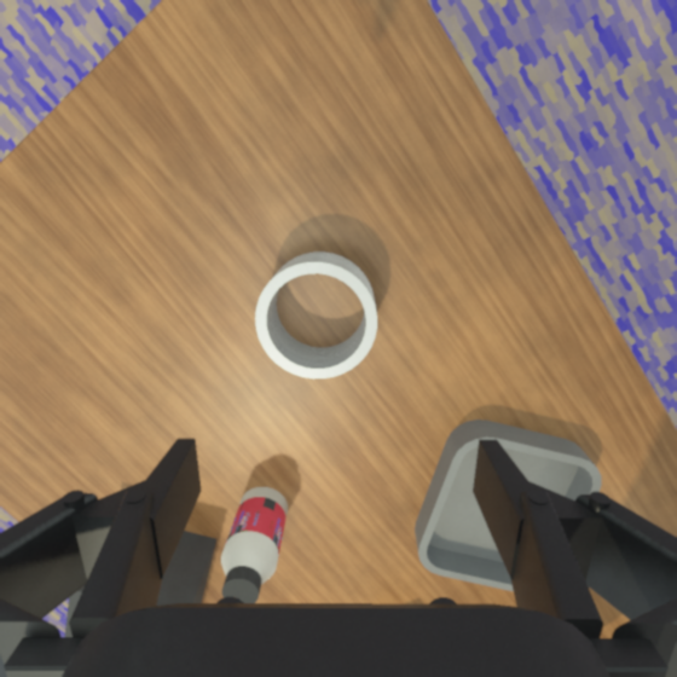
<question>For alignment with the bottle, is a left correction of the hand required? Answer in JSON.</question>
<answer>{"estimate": true}</answer>
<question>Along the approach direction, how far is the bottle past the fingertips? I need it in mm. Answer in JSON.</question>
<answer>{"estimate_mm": 185}</answer>
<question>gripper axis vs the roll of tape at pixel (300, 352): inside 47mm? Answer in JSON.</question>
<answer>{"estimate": false}</answer>
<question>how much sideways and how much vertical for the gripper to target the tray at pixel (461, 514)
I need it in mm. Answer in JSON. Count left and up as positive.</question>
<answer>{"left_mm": -122, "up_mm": -234}</answer>
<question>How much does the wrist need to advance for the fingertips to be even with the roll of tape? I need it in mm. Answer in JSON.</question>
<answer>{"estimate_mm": 237}</answer>
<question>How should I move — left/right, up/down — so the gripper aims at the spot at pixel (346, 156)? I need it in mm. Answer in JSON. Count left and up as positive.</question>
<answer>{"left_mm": -7, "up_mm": 97}</answer>
